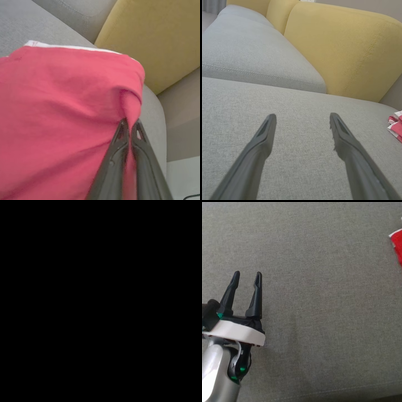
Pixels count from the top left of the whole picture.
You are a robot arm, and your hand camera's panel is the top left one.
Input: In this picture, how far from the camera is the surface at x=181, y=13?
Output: Looks like 30.0 cm.
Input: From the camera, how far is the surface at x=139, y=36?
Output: About 37.2 cm.
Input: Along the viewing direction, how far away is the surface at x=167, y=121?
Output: That's 41.9 cm.
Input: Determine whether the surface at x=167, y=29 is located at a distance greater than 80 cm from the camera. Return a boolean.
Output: false
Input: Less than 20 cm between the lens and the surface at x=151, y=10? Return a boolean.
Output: false
